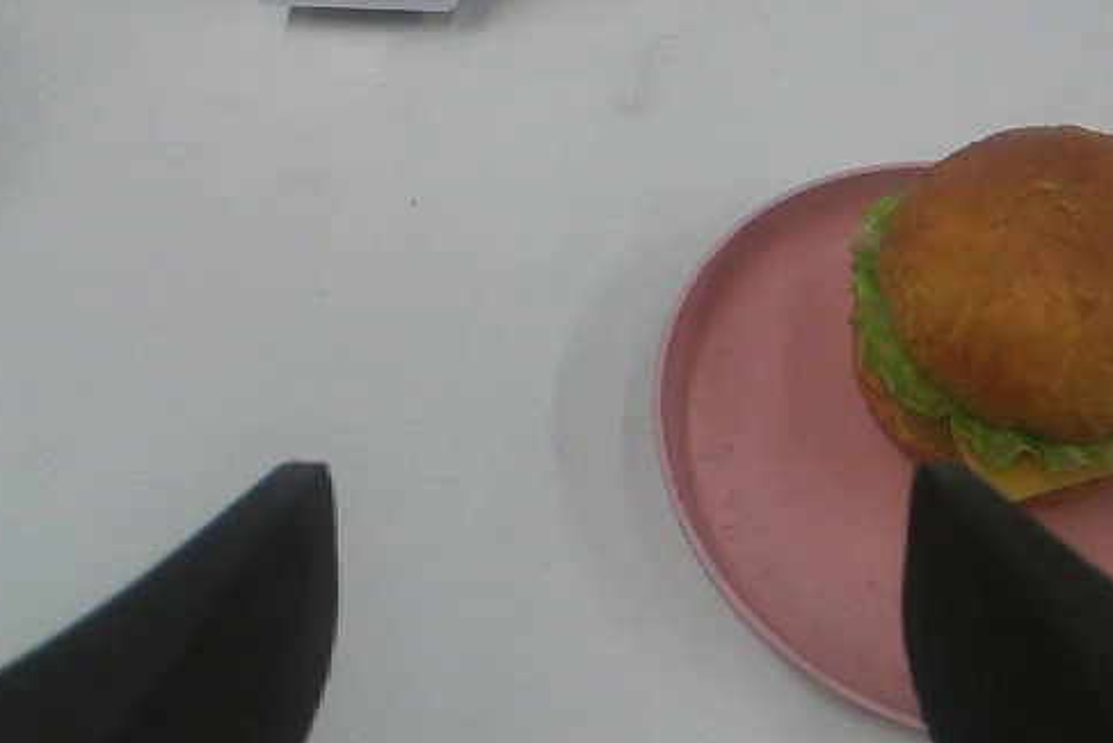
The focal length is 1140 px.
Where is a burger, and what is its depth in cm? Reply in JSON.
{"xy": [1047, 316], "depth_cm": 30.3}
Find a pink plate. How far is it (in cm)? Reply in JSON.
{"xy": [789, 483], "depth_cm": 37.0}
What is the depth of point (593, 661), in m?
0.344
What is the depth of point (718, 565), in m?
0.347
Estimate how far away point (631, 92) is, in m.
0.502
